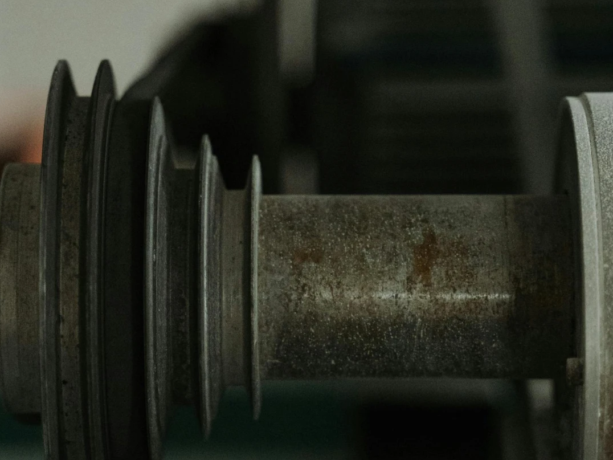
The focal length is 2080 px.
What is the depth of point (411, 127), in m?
0.893
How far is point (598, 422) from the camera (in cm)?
48.9
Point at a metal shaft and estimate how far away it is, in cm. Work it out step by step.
Pixel: (415, 285)
Endpoints: (259, 288), (572, 285)
Apparent span = √((572 - 259)² + (288 - 285)²) = 313 px
True span ≈ 7.8 cm
Distance from the camera = focal length · true span / apparent span = 2080 · 7.8 / 313 = 51.8 cm
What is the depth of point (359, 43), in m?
0.902
